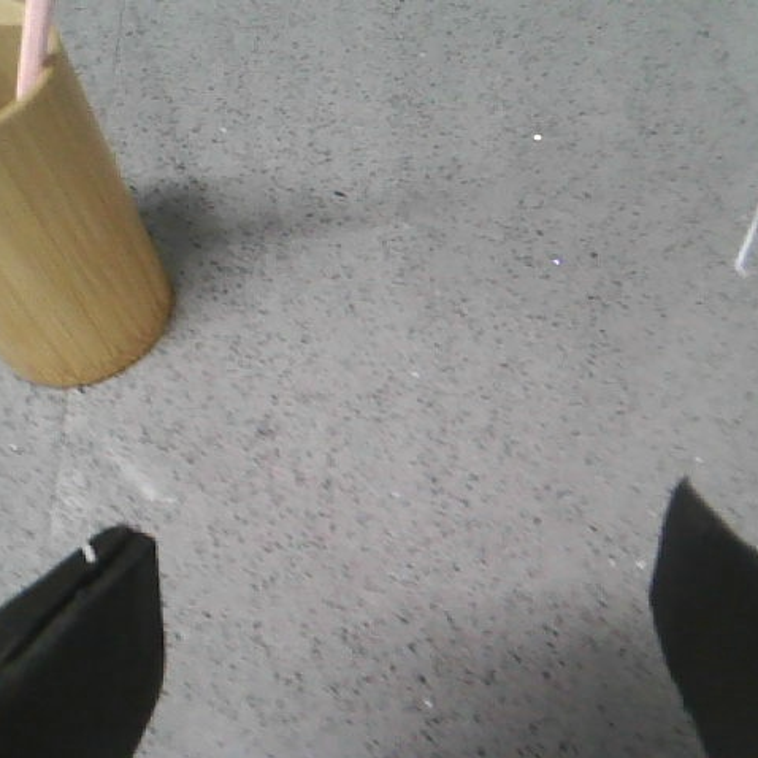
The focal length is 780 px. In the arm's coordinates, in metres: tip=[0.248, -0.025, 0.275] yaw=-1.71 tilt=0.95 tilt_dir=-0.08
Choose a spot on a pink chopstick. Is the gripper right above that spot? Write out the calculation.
Pink chopstick: pixel (37, 45)
Spot straight below the gripper: (452, 744)
Gap right in the picture: about -0.111 m
Gap up in the picture: about 0.177 m
Picture right, in the arm's axes = (cos(yaw), sin(yaw)) = (cos(-1.71), sin(-1.71)) = (-0.139, -0.990)
Picture up, in the arm's axes = (-sin(yaw), cos(yaw)) = (0.990, -0.139)
Move = gap right * picture right + gap up * picture up = -0.111 * (-0.139, -0.990) + 0.177 * (0.990, -0.139) = (0.191, 0.085) m
Goal = tip + move = (0.248, -0.025) + (0.191, 0.085) = (0.439, 0.060) m
Length of the move = sqrt(0.191^2 + 0.085^2) = 0.209 m
Lined up (within 0.02 m)? 0.209 >= 0.02, so no
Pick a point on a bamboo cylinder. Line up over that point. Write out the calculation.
Bamboo cylinder: pixel (24, 222)
Spot straight below the gripper: (452, 744)
Gap right in the picture: about -0.129 m
Gap up in the picture: about 0.147 m
Picture right, in the arm's axes = (cos(yaw), sin(yaw)) = (cos(-1.71), sin(-1.71)) = (-0.139, -0.990)
Picture up, in the arm's axes = (-sin(yaw), cos(yaw)) = (0.990, -0.139)
Move = gap right * picture right + gap up * picture up = -0.129 * (-0.139, -0.990) + 0.147 * (0.990, -0.139) = (0.163, 0.107) m
Goal = tip + move = (0.248, -0.025) + (0.163, 0.107) = (0.411, 0.082) m
Length of the move = sqrt(0.163^2 + 0.107^2) = 0.195 m
Lined up before the move (within 0.02 m)? 0.195 >= 0.02, so no
